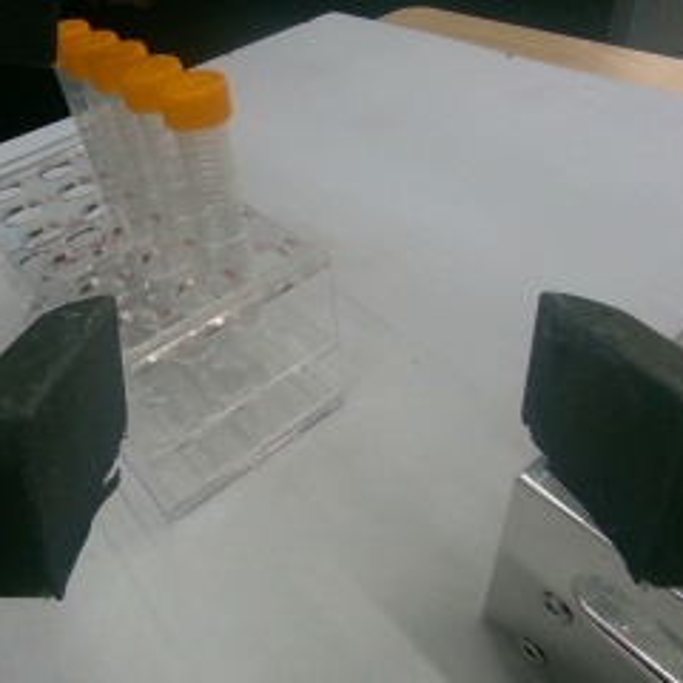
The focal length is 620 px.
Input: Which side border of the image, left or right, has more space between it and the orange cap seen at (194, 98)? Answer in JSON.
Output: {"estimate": "right"}
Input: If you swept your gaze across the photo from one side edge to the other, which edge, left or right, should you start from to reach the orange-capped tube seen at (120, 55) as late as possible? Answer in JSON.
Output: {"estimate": "right"}
